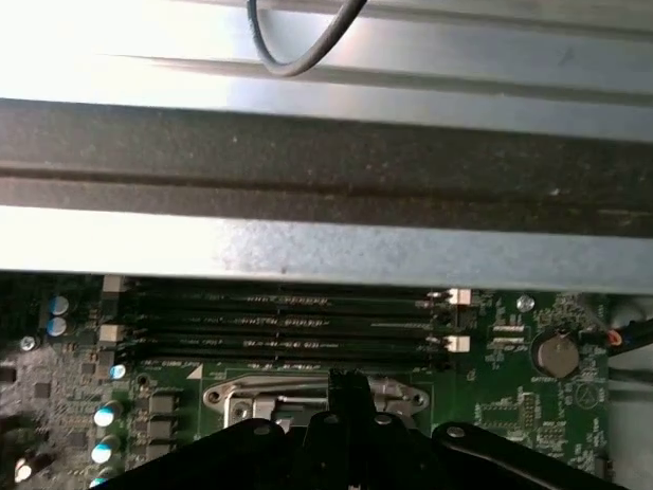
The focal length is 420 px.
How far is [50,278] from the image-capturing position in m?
0.188

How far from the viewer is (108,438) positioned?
18.3cm

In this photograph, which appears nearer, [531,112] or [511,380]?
[511,380]

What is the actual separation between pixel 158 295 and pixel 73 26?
153 millimetres

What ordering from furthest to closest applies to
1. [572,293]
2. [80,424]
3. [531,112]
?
1. [531,112]
2. [572,293]
3. [80,424]

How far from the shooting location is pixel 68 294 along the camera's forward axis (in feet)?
0.621

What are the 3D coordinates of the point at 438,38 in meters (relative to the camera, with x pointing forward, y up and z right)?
(0.241, 0.119, 0.065)

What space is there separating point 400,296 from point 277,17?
0.549ft

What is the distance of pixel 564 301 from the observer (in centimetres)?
20.8

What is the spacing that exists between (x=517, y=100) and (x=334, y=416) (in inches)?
8.38

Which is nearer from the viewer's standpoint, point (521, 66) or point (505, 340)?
point (505, 340)

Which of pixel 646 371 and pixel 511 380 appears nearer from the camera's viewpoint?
pixel 511 380

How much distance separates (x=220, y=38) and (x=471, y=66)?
142mm

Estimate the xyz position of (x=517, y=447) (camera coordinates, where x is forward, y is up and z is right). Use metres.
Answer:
(0.096, -0.047, 0.044)

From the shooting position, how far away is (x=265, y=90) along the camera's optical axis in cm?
23.0

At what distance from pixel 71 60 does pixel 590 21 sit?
0.295 metres

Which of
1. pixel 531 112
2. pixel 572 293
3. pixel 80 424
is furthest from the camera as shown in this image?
pixel 531 112

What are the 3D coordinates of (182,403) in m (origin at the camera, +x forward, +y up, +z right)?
(0.189, -0.072, -0.066)

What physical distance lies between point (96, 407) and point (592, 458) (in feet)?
0.777

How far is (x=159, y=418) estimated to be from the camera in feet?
0.605

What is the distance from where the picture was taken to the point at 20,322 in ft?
0.613

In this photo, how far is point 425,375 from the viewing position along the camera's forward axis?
0.200 meters

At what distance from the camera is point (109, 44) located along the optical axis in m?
0.223
